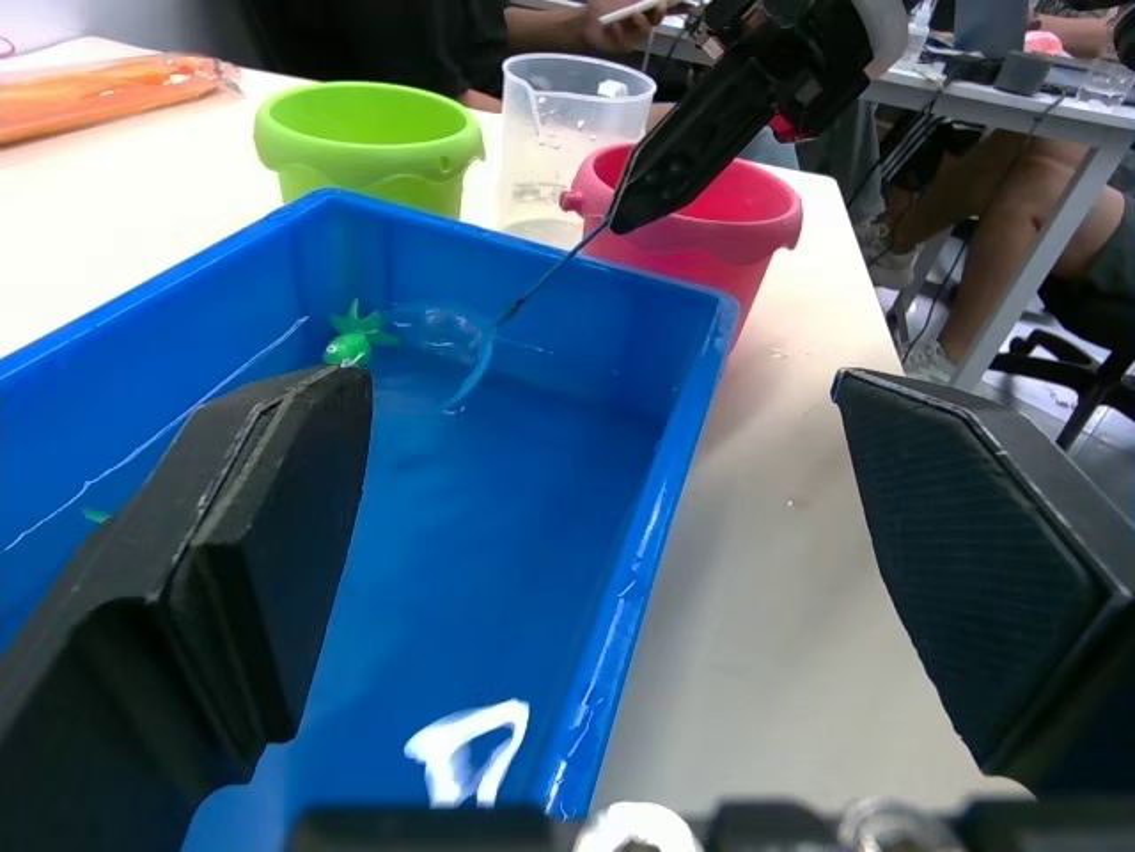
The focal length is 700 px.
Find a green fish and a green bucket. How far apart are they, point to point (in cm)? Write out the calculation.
Green fish: pixel (360, 332), depth ≈ 33.4 cm
Green bucket: pixel (373, 128), depth ≈ 44.3 cm
Gap across the image ≈ 14.6 cm
Depth gap = 44.3 - 33.4 = 10.9 cm
Straight-line distance = √(gap across the image² + depth gap²) = √(14.6² + 10.9²) = 18.2 cm
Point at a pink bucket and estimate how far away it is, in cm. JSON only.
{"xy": [719, 244], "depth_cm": 31.8}
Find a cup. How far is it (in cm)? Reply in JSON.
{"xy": [570, 105], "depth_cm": 39.6}
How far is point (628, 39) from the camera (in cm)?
93.2
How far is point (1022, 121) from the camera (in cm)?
96.1
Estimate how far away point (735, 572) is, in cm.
26.9
